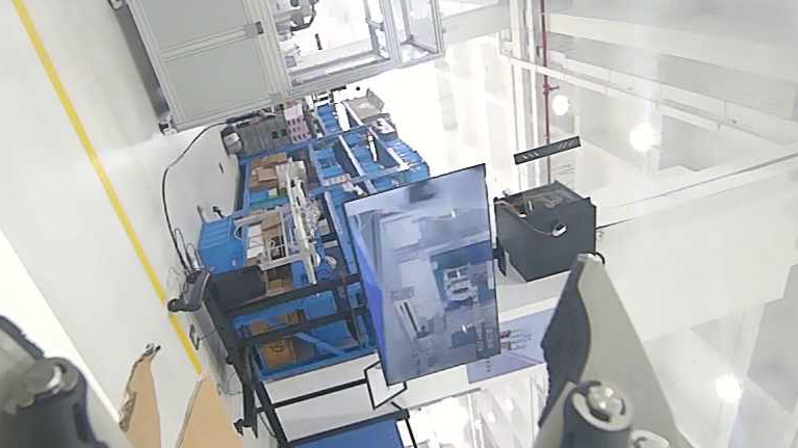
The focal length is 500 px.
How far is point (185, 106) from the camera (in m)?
3.197
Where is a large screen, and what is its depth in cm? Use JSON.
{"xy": [428, 275], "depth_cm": 295.3}
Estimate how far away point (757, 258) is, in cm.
395.3
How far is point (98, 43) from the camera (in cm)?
253.1
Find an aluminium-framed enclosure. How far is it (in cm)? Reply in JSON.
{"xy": [204, 37], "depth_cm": 304.1}
